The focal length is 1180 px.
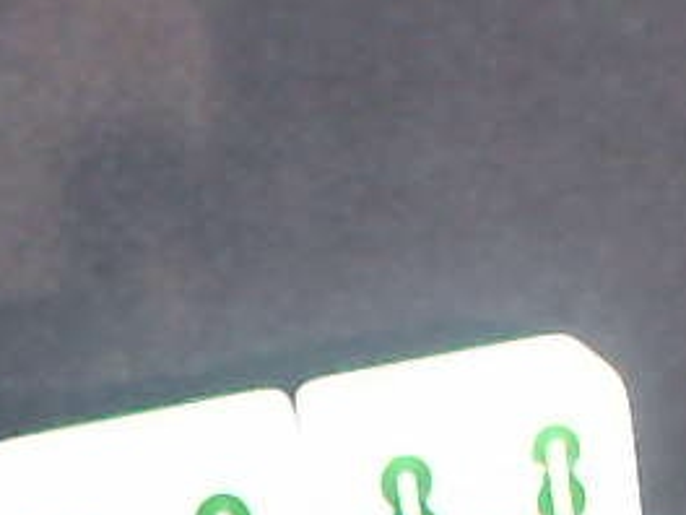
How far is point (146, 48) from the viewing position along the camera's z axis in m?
0.128

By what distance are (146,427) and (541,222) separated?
5.0 centimetres

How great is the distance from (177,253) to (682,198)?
0.192 feet

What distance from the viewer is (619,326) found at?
5.45 inches

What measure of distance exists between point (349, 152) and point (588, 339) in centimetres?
3.6

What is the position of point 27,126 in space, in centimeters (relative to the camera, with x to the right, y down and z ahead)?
(-3.3, -1.3, 12.8)

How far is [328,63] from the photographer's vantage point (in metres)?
0.130

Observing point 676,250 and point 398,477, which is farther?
point 676,250

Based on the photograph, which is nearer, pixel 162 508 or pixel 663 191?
pixel 162 508

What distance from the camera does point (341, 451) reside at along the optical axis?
0.117 metres

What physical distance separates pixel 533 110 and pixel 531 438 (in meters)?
0.038

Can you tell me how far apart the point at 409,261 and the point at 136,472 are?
3.9 cm

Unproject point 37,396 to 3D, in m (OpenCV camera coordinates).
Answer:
(-0.033, 0.015, 0.132)

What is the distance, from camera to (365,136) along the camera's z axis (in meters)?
0.132

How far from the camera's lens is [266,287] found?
0.133 metres

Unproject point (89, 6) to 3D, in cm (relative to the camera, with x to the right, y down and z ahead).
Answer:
(-2.6, -2.6, 12.7)

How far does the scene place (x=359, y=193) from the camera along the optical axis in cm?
13.3

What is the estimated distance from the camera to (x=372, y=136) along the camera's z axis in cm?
13.2

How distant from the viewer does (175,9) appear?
12.7 centimetres
